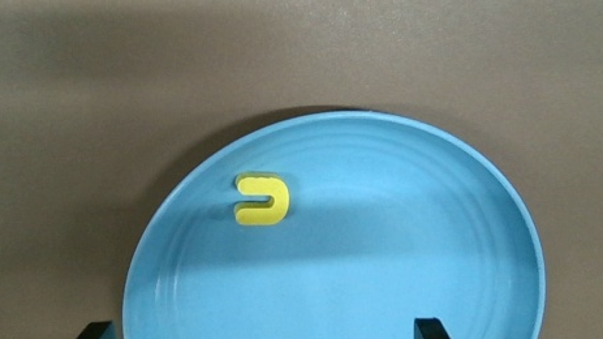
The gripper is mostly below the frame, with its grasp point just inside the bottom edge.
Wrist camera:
Query: How far does the hand need to go straight ahead to be even with the yellow foam letter @ (280,200)? Round it.
Result: 7 centimeters
Query: Would you say the round sky-blue plastic plate @ (401,271) is less than 4.8 centimeters from the gripper's fingertips? Yes or no?
Result: no
Query: Wrist camera view: which way, up or down, to aim the gripper at the yellow foam letter @ (280,200)?
Result: up
